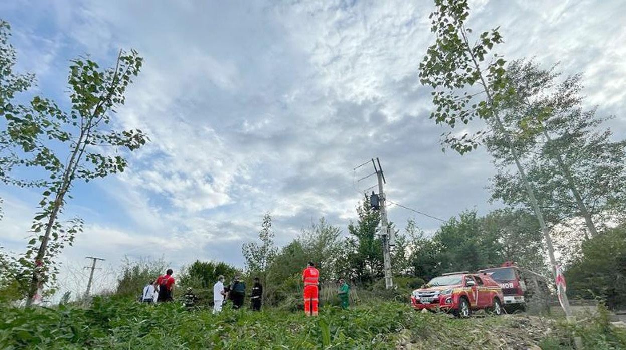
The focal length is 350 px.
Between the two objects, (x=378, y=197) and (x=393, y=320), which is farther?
(x=378, y=197)

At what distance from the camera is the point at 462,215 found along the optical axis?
3819 cm

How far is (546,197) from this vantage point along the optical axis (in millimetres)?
23109

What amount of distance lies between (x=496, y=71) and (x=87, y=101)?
5.74 metres

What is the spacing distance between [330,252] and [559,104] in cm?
1875

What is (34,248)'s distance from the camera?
398 centimetres

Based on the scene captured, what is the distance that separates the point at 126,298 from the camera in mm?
4750

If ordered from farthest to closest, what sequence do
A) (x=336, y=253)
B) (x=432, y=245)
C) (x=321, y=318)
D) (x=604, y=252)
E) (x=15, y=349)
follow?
(x=432, y=245), (x=336, y=253), (x=604, y=252), (x=321, y=318), (x=15, y=349)

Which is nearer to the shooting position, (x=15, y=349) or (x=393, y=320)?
(x=15, y=349)

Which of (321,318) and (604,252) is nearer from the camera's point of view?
(321,318)

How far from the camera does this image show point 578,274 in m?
17.0

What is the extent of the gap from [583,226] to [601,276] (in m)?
8.88

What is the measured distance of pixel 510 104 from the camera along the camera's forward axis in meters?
6.72

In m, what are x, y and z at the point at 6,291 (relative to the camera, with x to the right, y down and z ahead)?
(-3.38, 1.28, 3.84)

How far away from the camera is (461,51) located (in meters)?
6.04

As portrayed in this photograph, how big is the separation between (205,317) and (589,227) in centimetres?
2573

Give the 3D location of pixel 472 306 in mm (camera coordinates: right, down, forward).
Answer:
(5781, 4762, 12656)

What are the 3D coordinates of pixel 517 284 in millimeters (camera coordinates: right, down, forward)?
(10178, 5432, 17359)

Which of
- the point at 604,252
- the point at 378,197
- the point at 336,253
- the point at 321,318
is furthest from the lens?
the point at 336,253

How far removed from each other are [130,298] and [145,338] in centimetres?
196

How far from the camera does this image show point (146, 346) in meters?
2.83

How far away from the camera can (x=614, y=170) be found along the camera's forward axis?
21.1 metres

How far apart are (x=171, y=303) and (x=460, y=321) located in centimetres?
614
